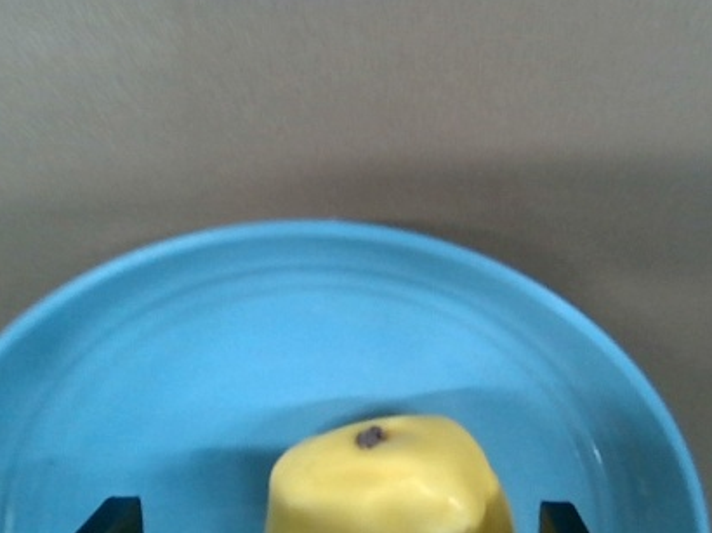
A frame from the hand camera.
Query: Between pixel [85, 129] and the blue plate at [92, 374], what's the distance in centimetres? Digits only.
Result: 6.2
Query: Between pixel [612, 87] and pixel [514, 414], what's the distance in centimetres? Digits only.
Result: 8.8
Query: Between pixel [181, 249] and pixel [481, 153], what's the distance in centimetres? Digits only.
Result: 7.8
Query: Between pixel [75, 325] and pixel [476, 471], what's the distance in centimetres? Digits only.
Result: 10.3
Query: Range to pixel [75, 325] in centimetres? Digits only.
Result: 16.9
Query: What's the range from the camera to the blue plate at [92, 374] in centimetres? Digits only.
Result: 17.6
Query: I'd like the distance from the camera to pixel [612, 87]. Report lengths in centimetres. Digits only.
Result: 16.6
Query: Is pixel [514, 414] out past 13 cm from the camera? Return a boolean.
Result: true
